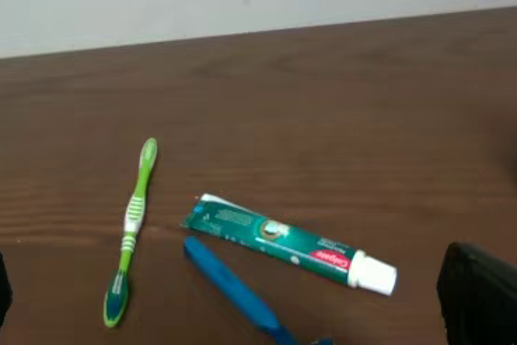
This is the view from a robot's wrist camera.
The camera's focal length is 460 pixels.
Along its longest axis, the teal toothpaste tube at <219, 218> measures 5.5 in.
